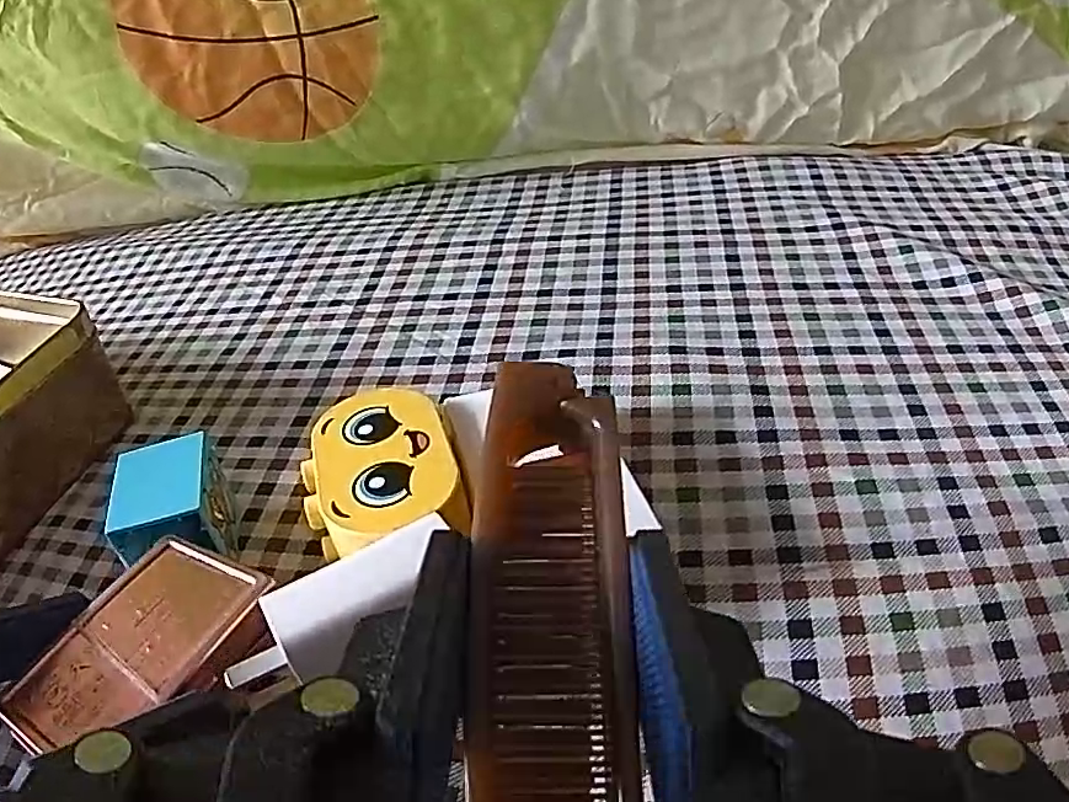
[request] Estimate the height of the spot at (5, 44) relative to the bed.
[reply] approximately 6.2 inches
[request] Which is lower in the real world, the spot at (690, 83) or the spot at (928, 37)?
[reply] the spot at (690, 83)
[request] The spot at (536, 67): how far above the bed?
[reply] approximately 2.8 inches
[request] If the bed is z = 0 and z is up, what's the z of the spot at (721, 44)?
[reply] approximately 2.9 inches
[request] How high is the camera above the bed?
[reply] approximately 6.3 inches
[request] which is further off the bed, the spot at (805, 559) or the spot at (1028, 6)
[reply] the spot at (1028, 6)
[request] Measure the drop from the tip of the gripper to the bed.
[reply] approximately 2.3 inches
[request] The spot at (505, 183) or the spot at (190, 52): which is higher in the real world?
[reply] the spot at (190, 52)
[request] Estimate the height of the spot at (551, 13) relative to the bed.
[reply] approximately 3.9 inches
